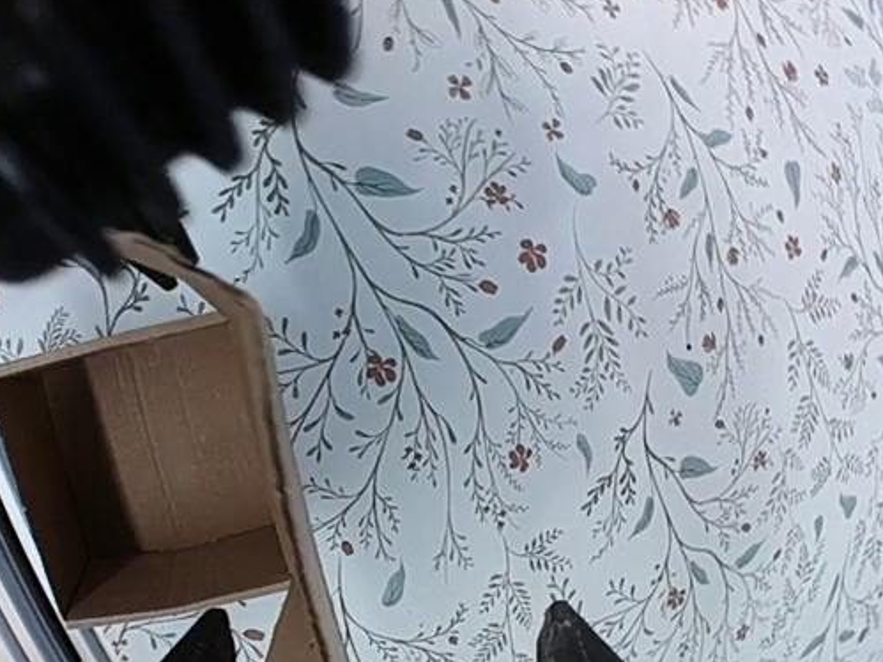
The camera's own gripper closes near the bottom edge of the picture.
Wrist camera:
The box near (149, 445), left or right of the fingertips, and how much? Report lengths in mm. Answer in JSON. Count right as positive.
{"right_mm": -107}

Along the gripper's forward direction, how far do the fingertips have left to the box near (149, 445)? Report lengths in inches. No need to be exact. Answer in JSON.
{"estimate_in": 6}

